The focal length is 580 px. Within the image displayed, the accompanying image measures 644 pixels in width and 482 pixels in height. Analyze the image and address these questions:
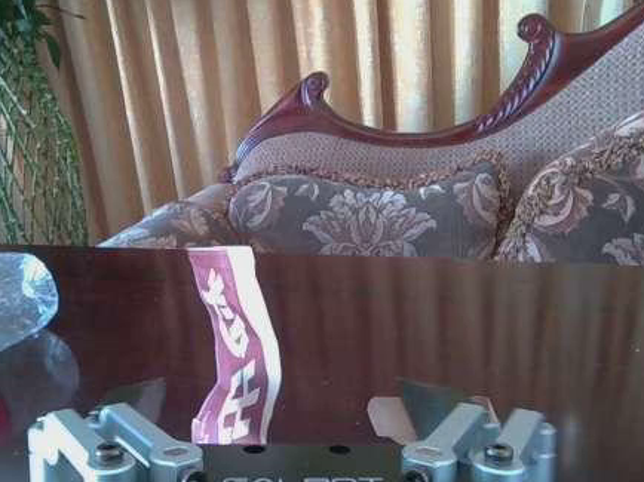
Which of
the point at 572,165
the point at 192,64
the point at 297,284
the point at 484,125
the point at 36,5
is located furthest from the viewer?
the point at 192,64

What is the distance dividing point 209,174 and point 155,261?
2034mm

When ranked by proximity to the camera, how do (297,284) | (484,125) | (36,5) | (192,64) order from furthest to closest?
1. (192,64)
2. (36,5)
3. (484,125)
4. (297,284)

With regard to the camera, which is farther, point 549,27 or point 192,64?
point 192,64

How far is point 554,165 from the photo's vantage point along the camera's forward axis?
131.3 cm

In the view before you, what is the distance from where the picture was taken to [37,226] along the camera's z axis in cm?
199.8

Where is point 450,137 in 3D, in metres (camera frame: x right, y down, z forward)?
(0.332, -0.273, 1.585)

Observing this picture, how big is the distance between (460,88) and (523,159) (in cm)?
68.7

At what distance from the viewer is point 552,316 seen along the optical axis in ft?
1.179

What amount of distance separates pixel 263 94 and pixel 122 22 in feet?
2.254

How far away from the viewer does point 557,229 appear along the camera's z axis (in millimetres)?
1268

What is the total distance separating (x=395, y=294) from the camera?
1.340 ft

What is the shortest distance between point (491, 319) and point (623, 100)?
1221 millimetres

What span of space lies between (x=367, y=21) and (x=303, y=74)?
306 millimetres

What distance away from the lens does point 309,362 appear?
0.335m

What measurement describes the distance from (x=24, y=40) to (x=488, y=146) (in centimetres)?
148.5

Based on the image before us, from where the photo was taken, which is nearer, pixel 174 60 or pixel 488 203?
pixel 488 203

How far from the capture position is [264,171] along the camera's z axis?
1.560m

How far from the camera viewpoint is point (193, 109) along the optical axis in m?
2.422

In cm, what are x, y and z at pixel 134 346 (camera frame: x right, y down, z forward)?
(-12.4, 6.9, 37.0)

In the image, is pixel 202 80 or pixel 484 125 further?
pixel 202 80

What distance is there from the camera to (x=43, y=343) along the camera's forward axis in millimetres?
384

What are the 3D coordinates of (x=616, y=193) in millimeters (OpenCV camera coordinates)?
(582, -94, 1231)
